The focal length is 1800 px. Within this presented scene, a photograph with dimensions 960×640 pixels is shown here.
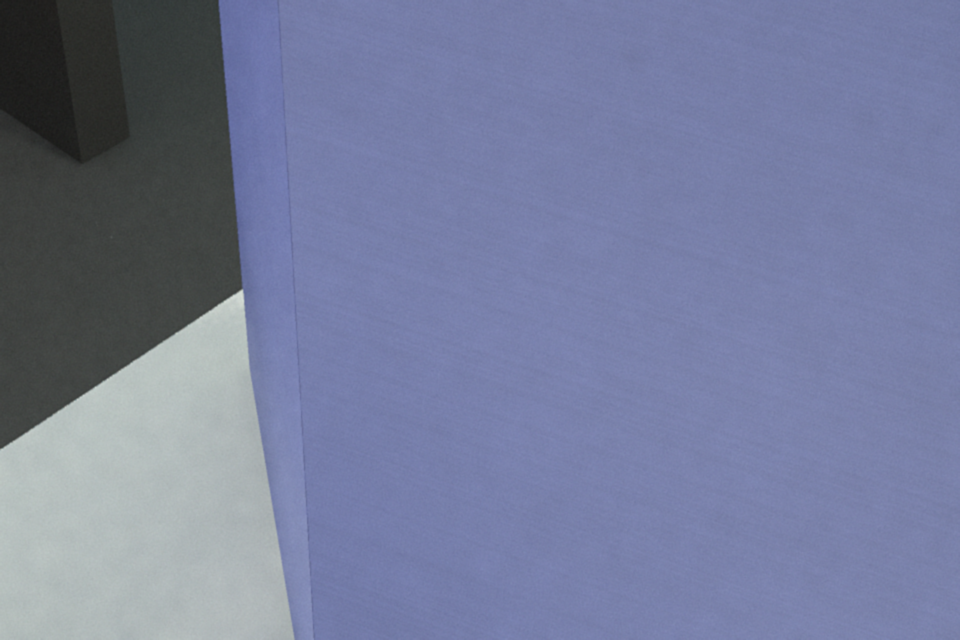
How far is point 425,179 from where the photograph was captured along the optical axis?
18.23 inches

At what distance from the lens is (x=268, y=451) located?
81.7cm

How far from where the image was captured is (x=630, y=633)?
55.0 cm

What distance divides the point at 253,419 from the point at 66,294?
3.665 ft

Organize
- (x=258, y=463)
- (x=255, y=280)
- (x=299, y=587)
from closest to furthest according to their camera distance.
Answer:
(x=299, y=587)
(x=255, y=280)
(x=258, y=463)

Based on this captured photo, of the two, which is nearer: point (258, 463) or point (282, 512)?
point (282, 512)

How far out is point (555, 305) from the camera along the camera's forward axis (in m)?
0.473

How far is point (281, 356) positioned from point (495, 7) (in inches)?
9.42

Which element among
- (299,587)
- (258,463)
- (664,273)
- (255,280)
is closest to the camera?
(664,273)

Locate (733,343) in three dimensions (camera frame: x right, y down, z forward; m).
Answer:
(0.064, 0.006, 0.455)

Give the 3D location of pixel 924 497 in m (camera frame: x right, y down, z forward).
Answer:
(0.114, 0.046, 0.462)

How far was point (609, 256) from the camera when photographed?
1.489 feet

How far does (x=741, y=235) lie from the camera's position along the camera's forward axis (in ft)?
1.417

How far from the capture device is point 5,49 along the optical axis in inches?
82.21

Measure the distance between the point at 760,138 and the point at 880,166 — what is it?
0.028 metres

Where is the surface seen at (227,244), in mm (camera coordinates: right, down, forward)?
(-283, -85, 2016)

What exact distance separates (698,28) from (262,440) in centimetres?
50.6

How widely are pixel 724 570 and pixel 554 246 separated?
0.116 metres

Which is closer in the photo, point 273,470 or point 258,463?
point 273,470

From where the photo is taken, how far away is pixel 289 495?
27.11 inches

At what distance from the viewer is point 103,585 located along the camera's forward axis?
0.810 meters

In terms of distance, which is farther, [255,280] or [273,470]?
[273,470]

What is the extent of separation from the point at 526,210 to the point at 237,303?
0.511 meters
